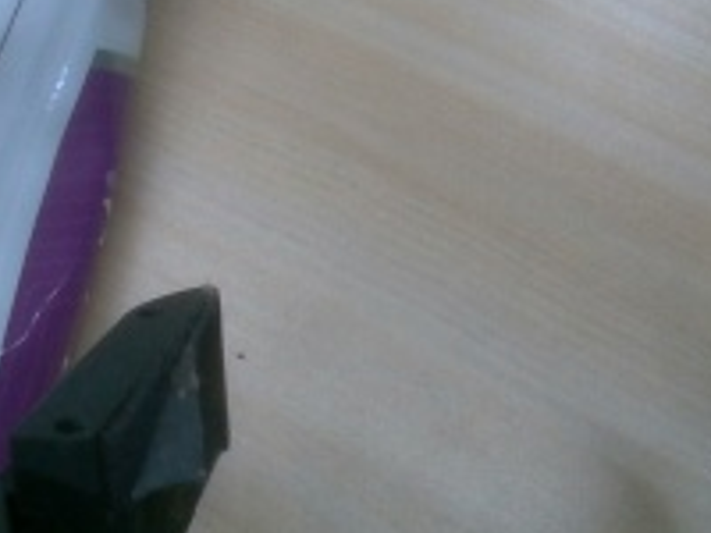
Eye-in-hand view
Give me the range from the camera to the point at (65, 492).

about 6.3cm

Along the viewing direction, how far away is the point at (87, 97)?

about 13.3cm

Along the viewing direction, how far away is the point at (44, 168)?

about 12.6cm

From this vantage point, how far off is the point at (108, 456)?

about 6.2cm

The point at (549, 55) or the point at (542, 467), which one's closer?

the point at (542, 467)

